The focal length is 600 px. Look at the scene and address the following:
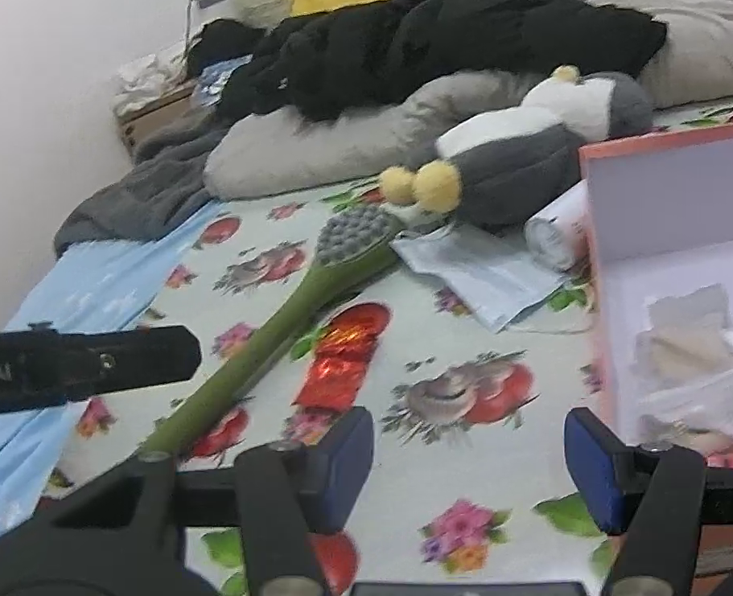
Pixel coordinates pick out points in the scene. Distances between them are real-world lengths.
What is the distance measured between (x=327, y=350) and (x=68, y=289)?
2.041 feet

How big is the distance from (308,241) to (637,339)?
44.3 cm

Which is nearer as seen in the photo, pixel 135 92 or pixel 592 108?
pixel 592 108

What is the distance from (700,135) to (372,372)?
1.139 feet

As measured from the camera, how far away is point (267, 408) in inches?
20.92

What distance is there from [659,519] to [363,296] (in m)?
0.546

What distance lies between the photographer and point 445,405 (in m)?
0.458

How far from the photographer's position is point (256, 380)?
1.863 ft

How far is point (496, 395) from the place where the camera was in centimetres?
44.6

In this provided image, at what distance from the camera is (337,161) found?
851 millimetres

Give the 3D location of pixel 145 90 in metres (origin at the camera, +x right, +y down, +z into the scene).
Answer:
(-0.805, -0.714, 1.929)

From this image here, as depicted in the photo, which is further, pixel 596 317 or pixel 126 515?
pixel 596 317

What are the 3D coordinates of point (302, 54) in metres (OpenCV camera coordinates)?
(-0.110, -0.377, 0.878)

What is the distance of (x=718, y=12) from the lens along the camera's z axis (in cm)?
74.4

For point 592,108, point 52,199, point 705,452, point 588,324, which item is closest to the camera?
point 705,452

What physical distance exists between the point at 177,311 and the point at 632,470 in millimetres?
667

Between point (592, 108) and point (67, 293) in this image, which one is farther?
point (67, 293)

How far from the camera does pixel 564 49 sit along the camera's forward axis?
0.674 meters

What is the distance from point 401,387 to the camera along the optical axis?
492 millimetres

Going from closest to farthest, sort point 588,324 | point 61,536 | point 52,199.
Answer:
point 61,536, point 588,324, point 52,199

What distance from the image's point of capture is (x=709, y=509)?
84 mm

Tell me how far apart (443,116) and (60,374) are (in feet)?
2.347

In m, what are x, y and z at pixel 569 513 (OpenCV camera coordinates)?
(0.121, 0.135, 0.337)
